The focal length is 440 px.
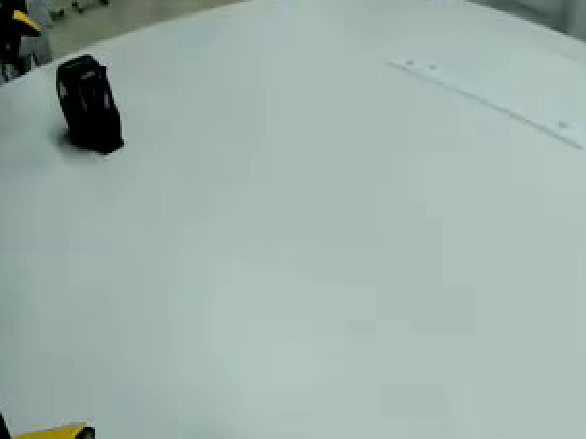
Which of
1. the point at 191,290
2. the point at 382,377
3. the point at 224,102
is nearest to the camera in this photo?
the point at 382,377

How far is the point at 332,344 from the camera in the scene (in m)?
0.25

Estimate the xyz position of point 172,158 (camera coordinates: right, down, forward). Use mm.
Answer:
(-108, -53, 378)

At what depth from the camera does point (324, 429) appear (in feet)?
0.68

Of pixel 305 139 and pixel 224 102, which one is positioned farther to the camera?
pixel 224 102

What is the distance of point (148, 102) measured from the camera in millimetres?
457

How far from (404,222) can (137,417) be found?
225 millimetres

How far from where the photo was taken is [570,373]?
8.54 inches

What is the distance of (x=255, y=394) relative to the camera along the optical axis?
224mm

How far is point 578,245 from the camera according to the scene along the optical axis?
29.2cm

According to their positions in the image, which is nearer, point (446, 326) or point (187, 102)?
point (446, 326)

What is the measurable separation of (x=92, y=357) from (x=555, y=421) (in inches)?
10.82

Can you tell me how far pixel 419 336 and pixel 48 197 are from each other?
32.1 centimetres

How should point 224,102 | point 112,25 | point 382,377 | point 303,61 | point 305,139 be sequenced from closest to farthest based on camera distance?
point 382,377 < point 305,139 < point 224,102 < point 303,61 < point 112,25

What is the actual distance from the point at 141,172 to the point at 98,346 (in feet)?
0.55

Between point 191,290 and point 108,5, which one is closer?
point 191,290

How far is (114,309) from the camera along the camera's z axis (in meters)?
0.27

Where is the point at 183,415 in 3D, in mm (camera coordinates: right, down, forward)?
(-61, 104, 215)

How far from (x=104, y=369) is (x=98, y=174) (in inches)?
7.60

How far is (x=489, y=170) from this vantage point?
36.1cm

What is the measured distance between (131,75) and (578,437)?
1.899 feet

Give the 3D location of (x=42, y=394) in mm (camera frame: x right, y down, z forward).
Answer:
(-154, 104, 219)

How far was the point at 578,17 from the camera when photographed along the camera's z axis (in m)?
0.84
